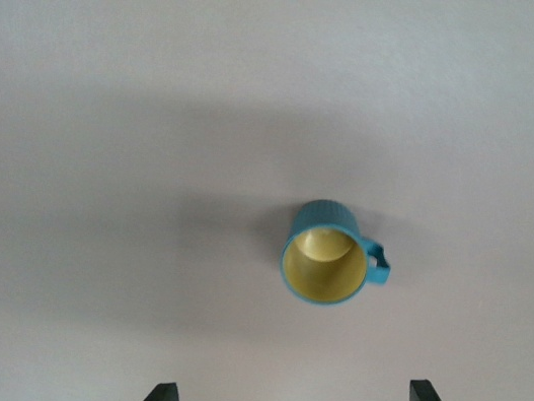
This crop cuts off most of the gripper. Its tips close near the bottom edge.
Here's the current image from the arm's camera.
For the fingers to point straight at the cup, how much horizontal and vertical travel is needed? To aim the arm at the cup, jog it 2.3 cm right and 0.7 cm up.
What's the depth to the cup? Looking through the camera, the cup is about 45.6 cm away.
